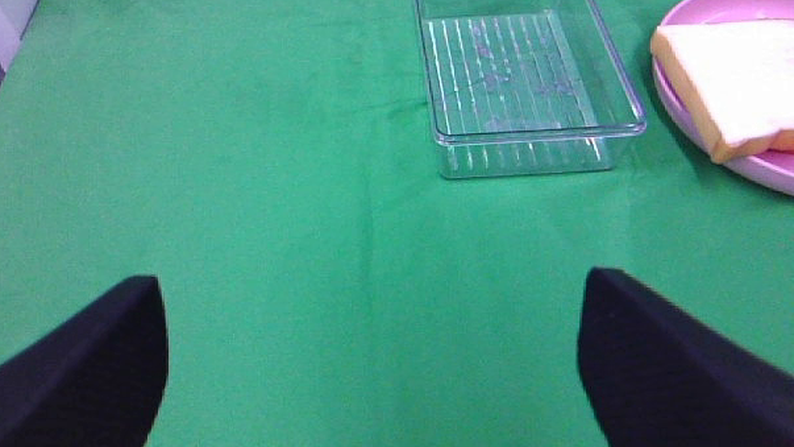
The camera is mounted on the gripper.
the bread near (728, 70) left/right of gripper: Right
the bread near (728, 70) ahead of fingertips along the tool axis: 33.5 cm
